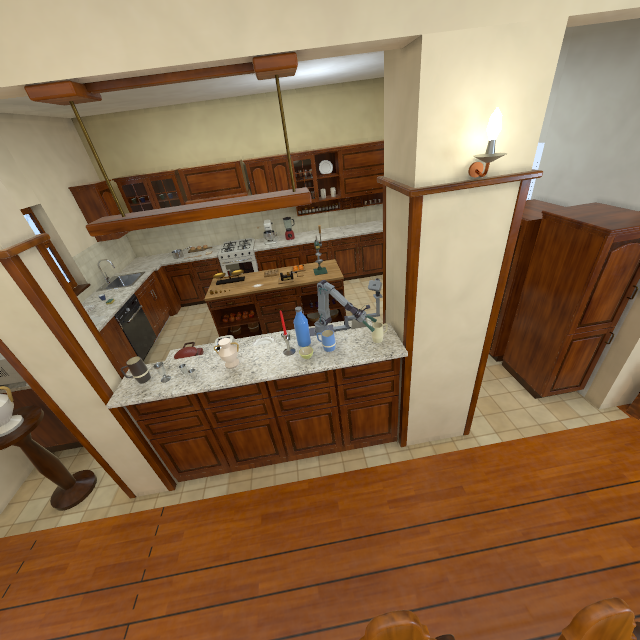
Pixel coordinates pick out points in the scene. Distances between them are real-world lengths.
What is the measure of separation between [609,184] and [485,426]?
7.253 ft

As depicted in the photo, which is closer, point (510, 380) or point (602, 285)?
point (602, 285)

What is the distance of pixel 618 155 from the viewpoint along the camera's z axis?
7.358 feet

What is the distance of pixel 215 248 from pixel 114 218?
156.93 inches

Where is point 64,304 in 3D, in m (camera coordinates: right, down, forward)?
(-1.476, -0.090, 1.722)

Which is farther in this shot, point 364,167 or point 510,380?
point 364,167

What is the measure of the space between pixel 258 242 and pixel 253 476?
3924mm

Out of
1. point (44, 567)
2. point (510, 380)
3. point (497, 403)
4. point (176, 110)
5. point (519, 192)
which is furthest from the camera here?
point (176, 110)

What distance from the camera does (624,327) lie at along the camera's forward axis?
240.4cm

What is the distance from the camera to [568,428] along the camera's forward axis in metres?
2.626

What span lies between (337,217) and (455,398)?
13.399 ft

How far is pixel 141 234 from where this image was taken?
524.4 centimetres

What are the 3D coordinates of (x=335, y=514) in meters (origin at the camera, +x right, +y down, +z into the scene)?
(0.118, 1.476, 2.262)

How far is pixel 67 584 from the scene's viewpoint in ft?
6.840

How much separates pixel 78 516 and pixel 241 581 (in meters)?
1.565

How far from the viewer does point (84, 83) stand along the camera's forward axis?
48.36 inches

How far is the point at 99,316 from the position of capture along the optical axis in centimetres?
351.0

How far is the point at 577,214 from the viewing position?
226.4 cm

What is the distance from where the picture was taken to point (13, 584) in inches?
83.56

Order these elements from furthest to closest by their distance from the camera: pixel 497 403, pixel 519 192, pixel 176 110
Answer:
1. pixel 176 110
2. pixel 497 403
3. pixel 519 192

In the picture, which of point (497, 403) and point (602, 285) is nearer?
point (602, 285)

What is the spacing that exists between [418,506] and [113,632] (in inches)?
83.73

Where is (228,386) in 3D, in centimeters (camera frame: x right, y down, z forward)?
(-59.4, 43.1, 193.4)
